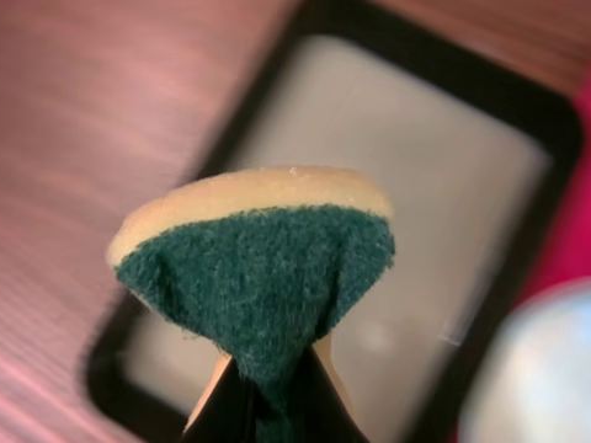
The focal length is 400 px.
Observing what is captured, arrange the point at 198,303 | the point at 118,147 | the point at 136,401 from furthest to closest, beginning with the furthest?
the point at 118,147
the point at 136,401
the point at 198,303

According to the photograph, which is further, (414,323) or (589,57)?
(589,57)

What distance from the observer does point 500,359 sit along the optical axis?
0.802 feet

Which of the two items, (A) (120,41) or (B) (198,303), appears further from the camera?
(A) (120,41)

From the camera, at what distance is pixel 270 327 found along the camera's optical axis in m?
0.079

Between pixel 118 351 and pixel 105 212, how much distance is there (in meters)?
0.088

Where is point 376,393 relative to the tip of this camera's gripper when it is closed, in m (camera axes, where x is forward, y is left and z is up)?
(0.145, -0.053, -0.069)

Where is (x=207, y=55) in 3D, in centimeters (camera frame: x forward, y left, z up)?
(26.7, 5.9, 11.2)

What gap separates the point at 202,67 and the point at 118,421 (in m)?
0.231

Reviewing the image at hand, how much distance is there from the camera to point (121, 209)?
25.2cm

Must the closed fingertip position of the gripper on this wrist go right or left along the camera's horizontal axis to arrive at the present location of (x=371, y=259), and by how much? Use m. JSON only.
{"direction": "right", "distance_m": 0.021}

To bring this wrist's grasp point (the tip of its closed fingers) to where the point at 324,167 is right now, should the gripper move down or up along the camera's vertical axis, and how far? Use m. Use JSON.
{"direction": "up", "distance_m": 0.068}

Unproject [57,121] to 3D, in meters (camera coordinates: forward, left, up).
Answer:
(0.258, 0.159, 0.067)

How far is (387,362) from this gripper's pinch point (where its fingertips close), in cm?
16.8

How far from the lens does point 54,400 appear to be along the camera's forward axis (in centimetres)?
23.7

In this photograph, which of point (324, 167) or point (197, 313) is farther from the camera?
point (324, 167)

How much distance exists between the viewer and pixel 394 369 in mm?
242

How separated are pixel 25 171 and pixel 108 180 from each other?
0.057 metres

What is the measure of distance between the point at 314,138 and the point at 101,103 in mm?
144

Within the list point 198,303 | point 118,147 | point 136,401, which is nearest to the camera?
point 198,303

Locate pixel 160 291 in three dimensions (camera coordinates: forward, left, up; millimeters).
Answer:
(79, 27, -14)

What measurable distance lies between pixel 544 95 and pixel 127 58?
0.278 m

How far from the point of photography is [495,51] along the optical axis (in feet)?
0.889

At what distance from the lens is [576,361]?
24.5 centimetres

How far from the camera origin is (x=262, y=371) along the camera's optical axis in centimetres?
8.0

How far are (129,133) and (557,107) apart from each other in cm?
27.9

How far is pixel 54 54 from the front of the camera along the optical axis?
0.264 m
